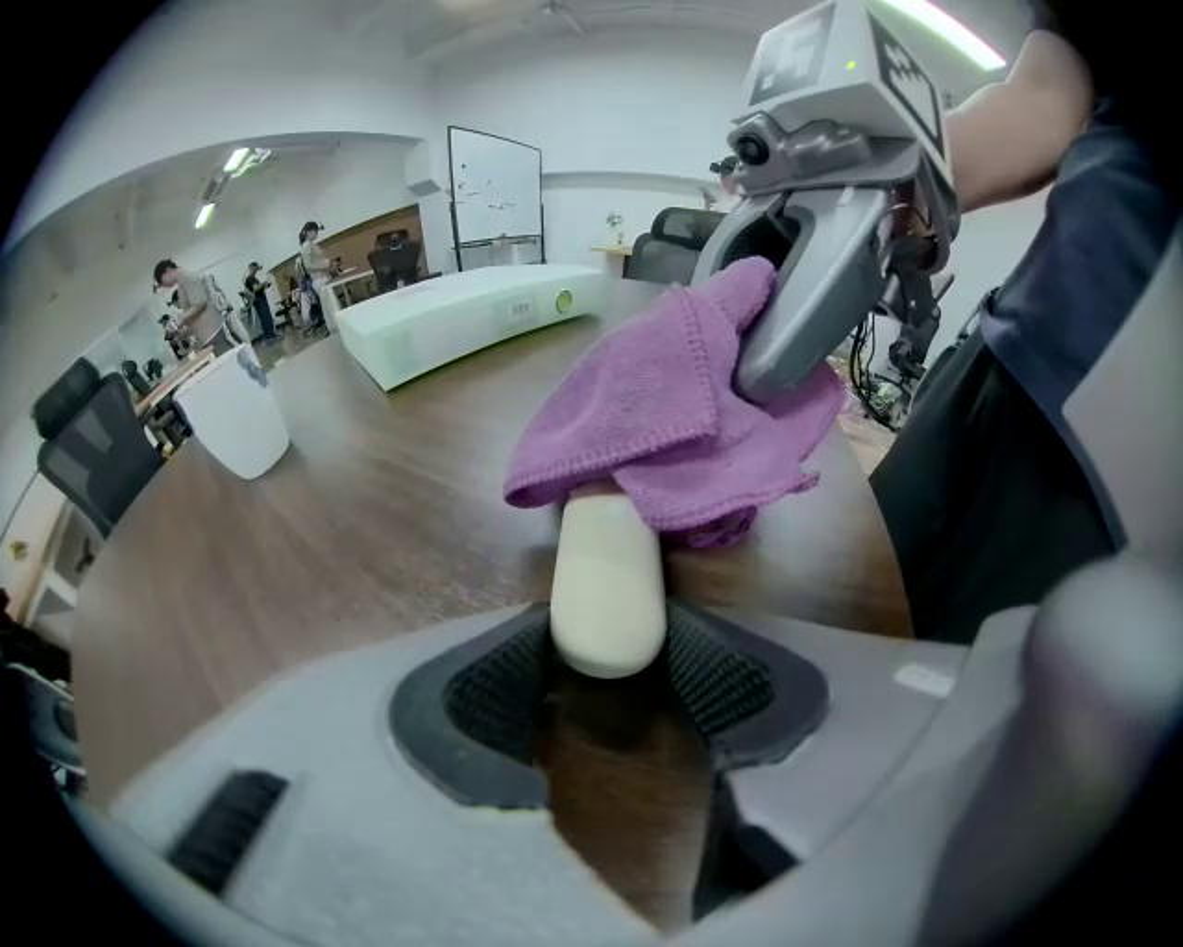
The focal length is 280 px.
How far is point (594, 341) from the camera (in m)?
0.313
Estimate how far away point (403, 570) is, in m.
0.115
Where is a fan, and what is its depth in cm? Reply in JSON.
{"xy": [610, 583], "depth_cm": 8.9}
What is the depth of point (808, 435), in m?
0.103
